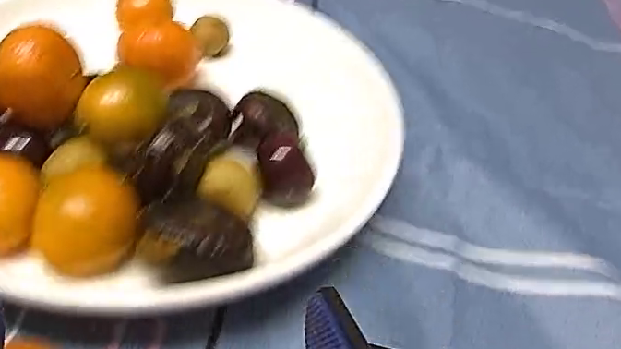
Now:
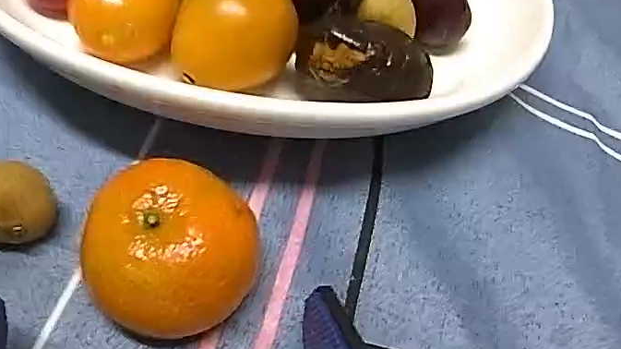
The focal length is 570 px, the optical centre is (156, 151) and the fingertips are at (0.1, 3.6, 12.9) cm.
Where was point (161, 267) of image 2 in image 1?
out of view
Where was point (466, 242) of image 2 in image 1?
out of view
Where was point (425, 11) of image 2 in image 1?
[271, 174]
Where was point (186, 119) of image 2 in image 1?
[43, 308]
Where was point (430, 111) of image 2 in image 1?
[261, 279]
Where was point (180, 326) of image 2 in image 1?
out of view
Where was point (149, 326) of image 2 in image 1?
out of view
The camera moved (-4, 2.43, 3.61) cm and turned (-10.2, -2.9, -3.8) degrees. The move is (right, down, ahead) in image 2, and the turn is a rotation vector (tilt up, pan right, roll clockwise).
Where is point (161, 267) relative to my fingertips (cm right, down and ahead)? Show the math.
In image 1: out of view, so can't triangulate
Depth ≈ 11.9 cm
Right of the camera = (x - centre x) × depth / focal length = (161 - 156) × 11.9 / 570 = 0.1 cm
Down from the camera = (y - centre y) × depth / focal length = (267 - 151) × 11.9 / 570 = 2.4 cm
Offset = (right, down, depth) - fingertips = (0.1, 2.4, 11.9) - (0.1, 3.6, 12.9) = (0.0, -1.2, -1.0) cm
Between the fingers? maybe
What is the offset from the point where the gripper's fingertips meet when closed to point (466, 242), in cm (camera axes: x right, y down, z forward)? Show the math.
In image 1: out of view, so can't triangulate
Depth ≈ 14.8 cm
Right of the camera ≈ 9.1 cm
Down from the camera ≈ 2.7 cm
Offset = (right, down, depth) - fingertips = (9.1, 2.7, 14.8) - (0.1, 3.6, 12.9) = (9.0, -0.9, 1.9) cm
Between the fingers? no
